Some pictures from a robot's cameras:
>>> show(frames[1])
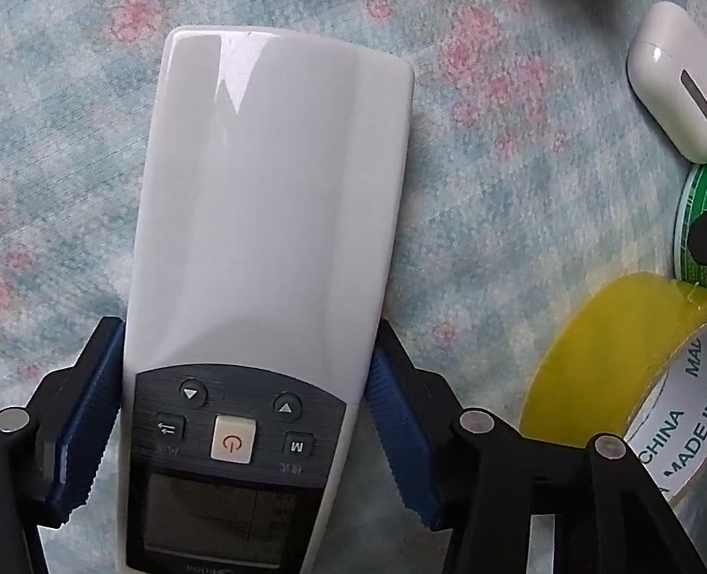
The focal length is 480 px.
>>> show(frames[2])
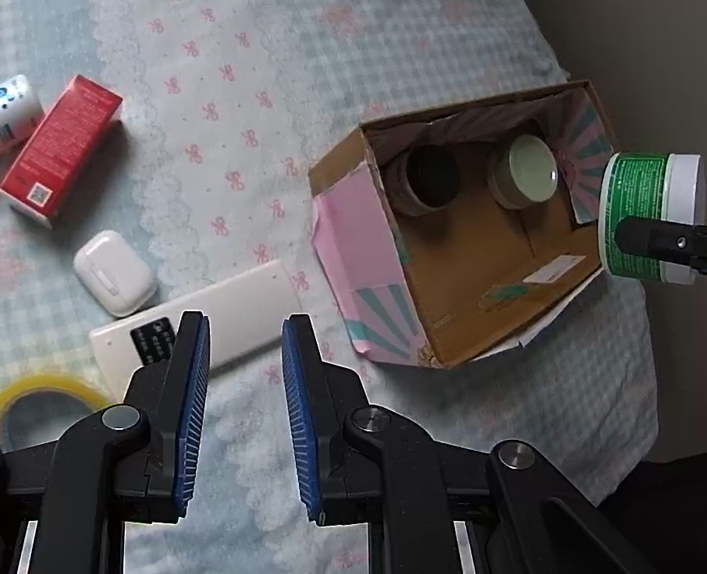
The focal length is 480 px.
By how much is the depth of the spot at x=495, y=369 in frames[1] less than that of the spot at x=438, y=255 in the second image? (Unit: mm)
296

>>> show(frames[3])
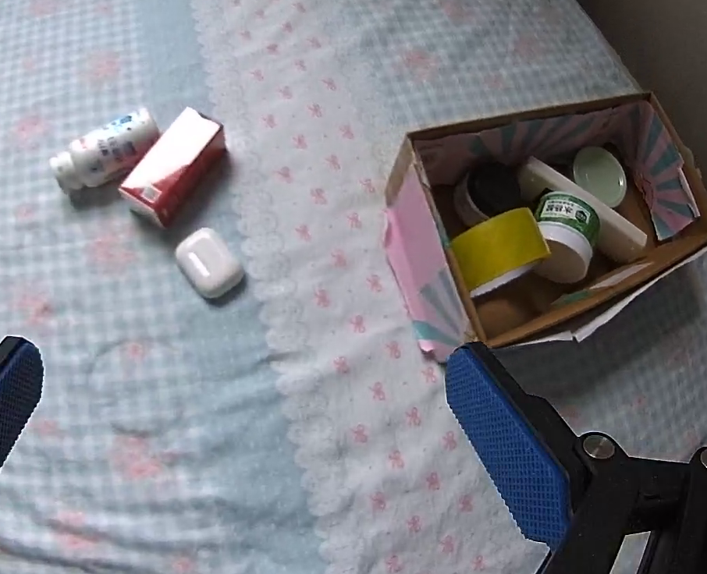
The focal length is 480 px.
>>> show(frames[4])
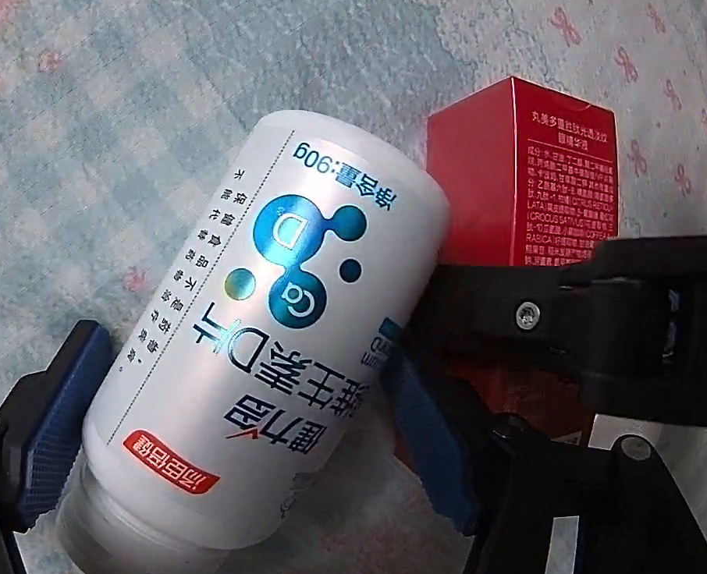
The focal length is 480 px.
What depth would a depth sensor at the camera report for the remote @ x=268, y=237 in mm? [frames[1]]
98

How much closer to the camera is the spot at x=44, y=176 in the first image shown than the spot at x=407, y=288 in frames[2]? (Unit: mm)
213

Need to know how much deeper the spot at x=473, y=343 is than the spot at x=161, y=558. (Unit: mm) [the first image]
32

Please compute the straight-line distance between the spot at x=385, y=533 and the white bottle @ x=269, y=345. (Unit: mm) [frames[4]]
98

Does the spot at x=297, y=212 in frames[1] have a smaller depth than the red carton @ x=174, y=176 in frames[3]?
yes

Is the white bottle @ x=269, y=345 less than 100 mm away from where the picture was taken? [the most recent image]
yes

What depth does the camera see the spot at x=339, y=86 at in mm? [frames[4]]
121

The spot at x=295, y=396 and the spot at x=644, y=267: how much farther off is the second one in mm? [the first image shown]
51

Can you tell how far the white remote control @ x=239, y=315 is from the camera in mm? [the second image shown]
357

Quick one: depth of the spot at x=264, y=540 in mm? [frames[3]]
348

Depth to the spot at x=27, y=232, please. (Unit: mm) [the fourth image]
95

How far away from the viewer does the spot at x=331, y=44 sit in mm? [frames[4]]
119

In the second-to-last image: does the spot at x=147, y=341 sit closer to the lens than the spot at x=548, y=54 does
yes

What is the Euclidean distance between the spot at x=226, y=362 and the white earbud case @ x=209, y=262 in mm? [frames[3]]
86

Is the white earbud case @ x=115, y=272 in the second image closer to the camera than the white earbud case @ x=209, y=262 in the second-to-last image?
yes

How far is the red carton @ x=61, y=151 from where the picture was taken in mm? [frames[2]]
268

